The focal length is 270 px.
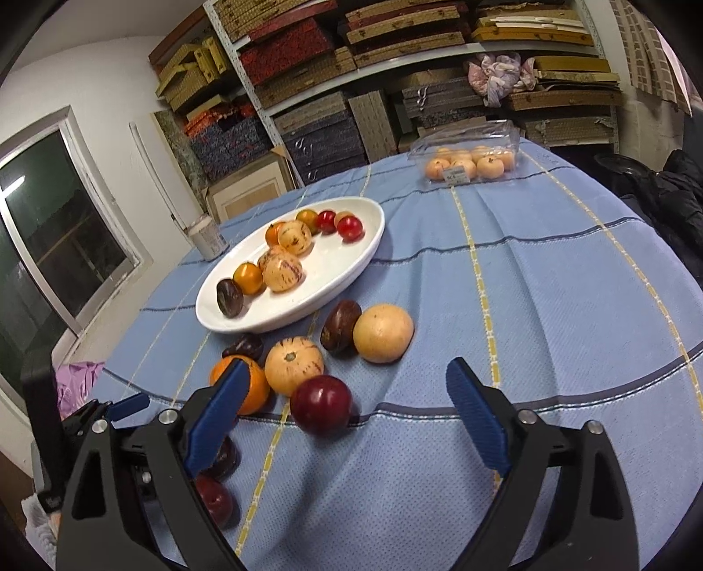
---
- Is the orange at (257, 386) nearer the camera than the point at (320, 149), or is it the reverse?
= orange at (257, 386)
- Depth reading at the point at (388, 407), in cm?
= 15.3
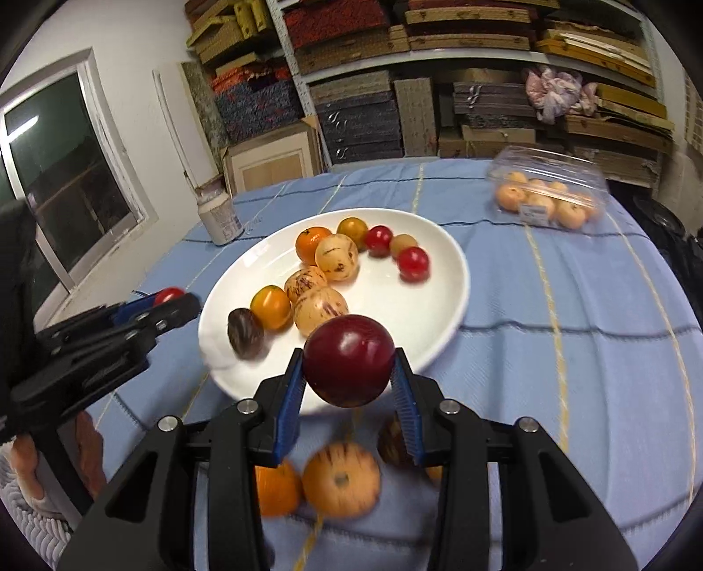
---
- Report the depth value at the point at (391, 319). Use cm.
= 22.4
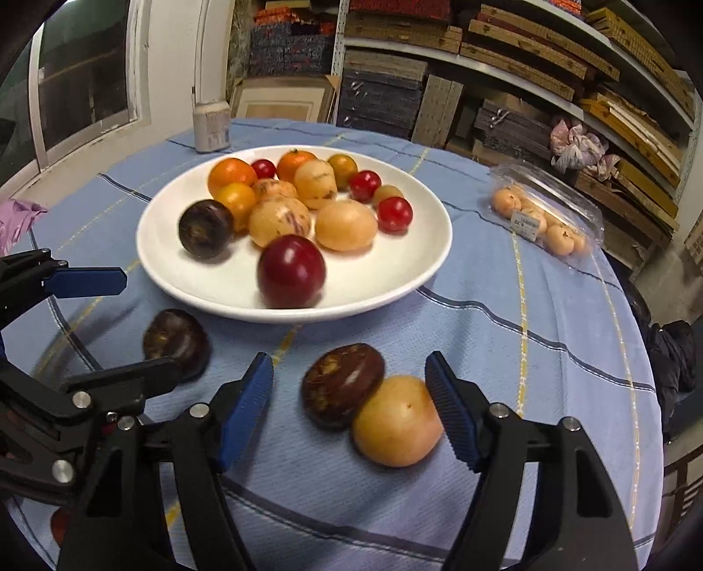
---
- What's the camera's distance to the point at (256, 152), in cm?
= 27.3
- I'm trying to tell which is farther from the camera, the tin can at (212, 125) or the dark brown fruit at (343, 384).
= tin can
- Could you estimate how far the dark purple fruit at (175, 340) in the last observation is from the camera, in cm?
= 11.7
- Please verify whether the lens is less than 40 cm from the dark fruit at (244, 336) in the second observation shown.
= yes
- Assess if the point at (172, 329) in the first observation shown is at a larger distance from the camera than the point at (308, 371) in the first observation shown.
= yes
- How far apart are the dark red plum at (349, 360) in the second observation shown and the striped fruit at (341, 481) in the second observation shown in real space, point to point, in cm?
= 7.9
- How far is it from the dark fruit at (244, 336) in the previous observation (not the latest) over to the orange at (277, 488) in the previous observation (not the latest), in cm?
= 12.4
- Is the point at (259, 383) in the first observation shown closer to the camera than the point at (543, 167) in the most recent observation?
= yes
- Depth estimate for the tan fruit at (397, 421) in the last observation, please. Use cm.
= 10.0
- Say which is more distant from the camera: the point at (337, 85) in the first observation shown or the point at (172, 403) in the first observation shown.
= point at (337, 85) in the first observation shown
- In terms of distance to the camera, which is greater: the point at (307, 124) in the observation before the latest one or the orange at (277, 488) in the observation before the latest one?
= point at (307, 124) in the observation before the latest one
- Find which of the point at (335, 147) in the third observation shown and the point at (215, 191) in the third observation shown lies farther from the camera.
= point at (335, 147) in the third observation shown
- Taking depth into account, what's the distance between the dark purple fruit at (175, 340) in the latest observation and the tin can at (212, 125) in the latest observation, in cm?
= 38.2
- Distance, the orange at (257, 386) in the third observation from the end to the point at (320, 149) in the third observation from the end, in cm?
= 136.9
